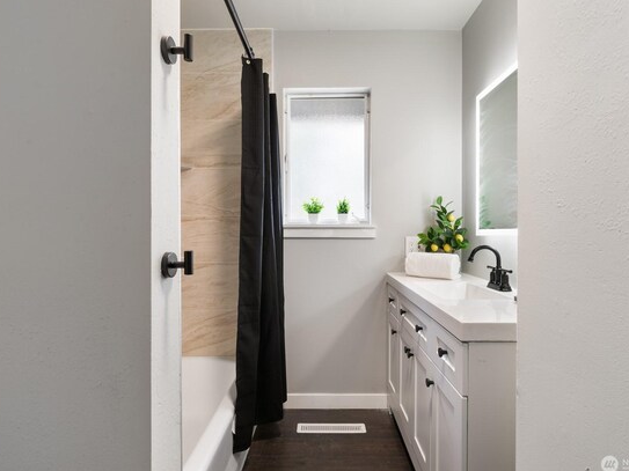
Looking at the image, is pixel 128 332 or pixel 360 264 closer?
pixel 128 332

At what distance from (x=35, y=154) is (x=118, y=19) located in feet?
0.96

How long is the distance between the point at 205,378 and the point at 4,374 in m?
1.59

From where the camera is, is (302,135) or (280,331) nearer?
(280,331)

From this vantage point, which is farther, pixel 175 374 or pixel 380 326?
pixel 380 326

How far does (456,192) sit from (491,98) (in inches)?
24.3

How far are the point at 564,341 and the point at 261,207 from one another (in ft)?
4.26

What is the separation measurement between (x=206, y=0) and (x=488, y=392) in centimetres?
240

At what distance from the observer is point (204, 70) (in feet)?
7.65

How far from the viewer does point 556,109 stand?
24.3 inches

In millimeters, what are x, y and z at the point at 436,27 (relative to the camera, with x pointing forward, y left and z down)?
(2308, -781, -1338)

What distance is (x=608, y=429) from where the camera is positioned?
49 cm

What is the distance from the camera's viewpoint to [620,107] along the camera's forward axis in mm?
472

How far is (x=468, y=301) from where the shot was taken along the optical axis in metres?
1.39

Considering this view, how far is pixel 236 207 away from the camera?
232cm

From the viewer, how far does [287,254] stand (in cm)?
239

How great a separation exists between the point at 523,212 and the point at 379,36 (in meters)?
2.05

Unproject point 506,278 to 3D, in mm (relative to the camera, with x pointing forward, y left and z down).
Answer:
(1645, -885, 198)

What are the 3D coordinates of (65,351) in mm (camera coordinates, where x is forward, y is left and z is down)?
(667, 463, 215)

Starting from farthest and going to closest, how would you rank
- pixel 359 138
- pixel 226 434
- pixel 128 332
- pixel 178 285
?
pixel 359 138
pixel 226 434
pixel 178 285
pixel 128 332

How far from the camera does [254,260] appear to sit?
5.45ft

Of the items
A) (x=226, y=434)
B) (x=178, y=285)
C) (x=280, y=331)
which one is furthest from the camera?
(x=280, y=331)

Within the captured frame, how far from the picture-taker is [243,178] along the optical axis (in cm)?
168
